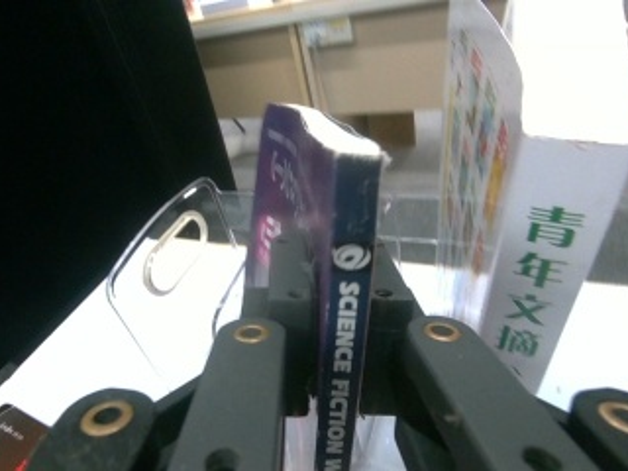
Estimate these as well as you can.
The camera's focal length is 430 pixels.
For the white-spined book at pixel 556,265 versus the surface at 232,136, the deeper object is the surface at 232,136.
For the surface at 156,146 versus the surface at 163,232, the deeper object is the surface at 156,146.
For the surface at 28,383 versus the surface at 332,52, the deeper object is the surface at 332,52.
